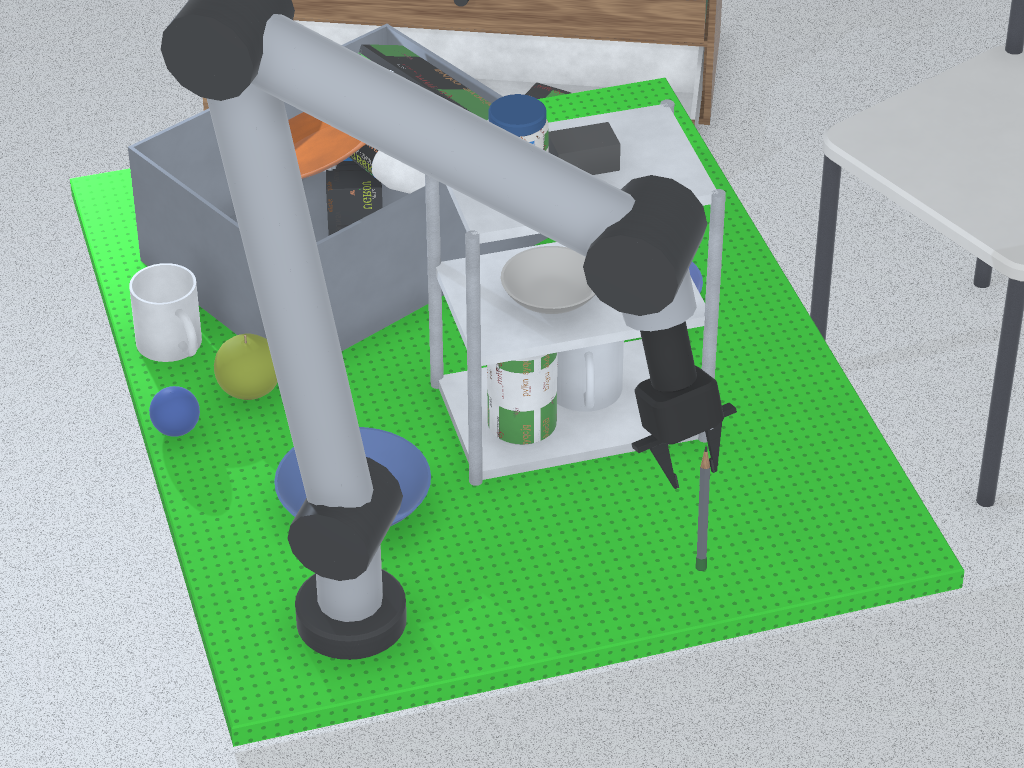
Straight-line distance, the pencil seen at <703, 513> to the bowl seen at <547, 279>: 0.51 m.
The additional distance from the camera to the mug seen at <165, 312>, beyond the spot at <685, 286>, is 0.69 m.
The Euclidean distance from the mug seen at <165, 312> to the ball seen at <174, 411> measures 0.15 m.
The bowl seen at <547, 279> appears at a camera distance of 3.02 m.
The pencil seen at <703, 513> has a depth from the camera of 2.60 m.
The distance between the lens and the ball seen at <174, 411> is 3.06 m.
